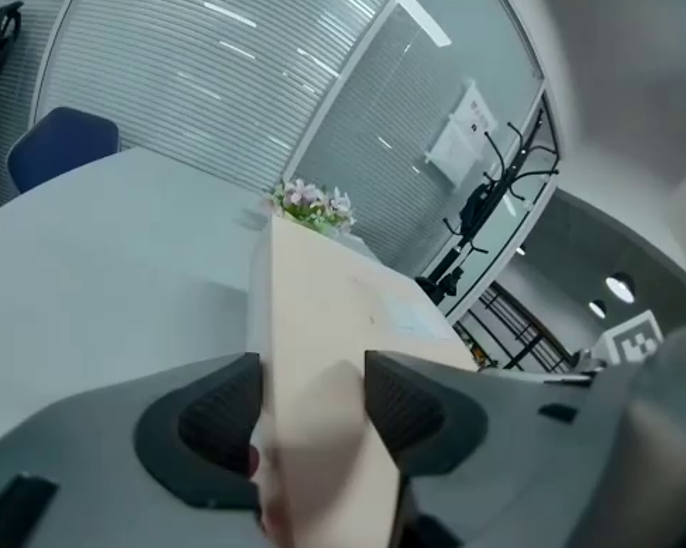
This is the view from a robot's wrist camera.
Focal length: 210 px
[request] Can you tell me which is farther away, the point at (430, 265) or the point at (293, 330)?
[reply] the point at (430, 265)
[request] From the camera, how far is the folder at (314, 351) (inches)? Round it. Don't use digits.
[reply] four inches
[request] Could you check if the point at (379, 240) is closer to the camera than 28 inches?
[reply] no
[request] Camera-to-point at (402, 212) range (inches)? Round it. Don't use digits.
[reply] forty-one inches
